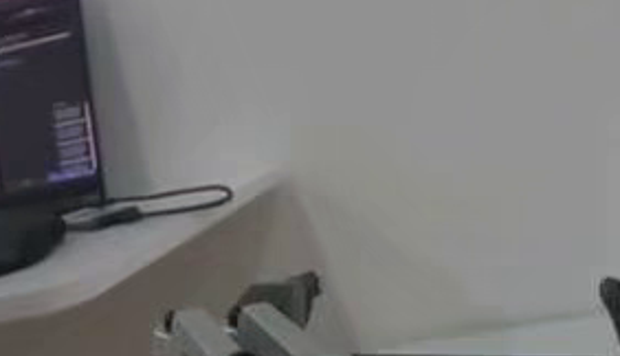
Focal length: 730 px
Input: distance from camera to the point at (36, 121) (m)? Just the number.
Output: 0.830
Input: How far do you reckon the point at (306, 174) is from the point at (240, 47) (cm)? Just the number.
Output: 15.0
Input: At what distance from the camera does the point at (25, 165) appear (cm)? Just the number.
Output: 83.7
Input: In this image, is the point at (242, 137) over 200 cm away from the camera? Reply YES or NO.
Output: NO.
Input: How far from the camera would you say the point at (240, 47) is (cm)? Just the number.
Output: 77.2
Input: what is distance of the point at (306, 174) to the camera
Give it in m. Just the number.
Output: 0.772
